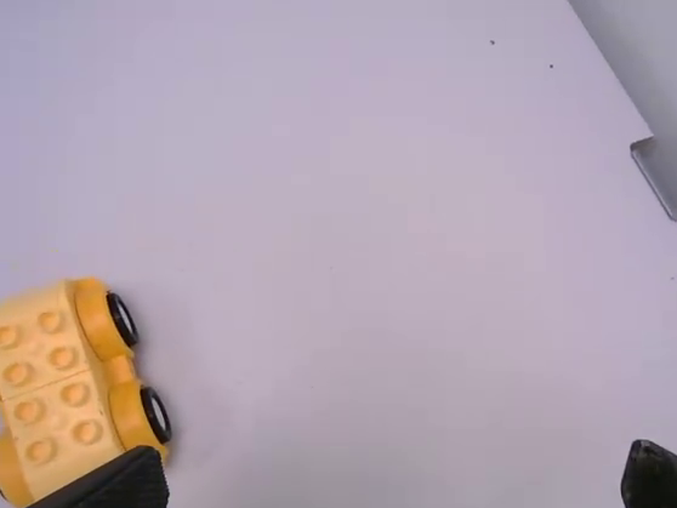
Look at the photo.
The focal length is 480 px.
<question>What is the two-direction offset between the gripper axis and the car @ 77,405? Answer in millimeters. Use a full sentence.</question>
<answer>The in-plane displacement from the gripper axis to the car @ 77,405 amounts to 124 mm left and 46 mm down.</answer>
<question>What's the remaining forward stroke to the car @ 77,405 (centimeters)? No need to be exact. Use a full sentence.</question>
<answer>Along the tool axis, the car @ 77,405 sits beyond the tool tip by 8 cm.</answer>
